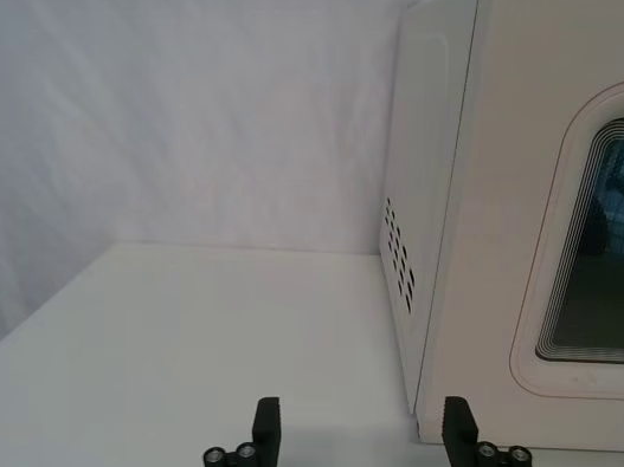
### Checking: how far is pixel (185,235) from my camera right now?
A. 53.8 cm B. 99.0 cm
A

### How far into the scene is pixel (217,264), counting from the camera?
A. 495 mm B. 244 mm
A

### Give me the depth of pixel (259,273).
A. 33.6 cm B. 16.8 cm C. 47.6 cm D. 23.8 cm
C

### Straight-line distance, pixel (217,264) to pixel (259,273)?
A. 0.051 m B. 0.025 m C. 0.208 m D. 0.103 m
A

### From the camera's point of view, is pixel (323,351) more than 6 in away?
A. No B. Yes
B

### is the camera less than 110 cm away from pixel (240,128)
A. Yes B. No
A

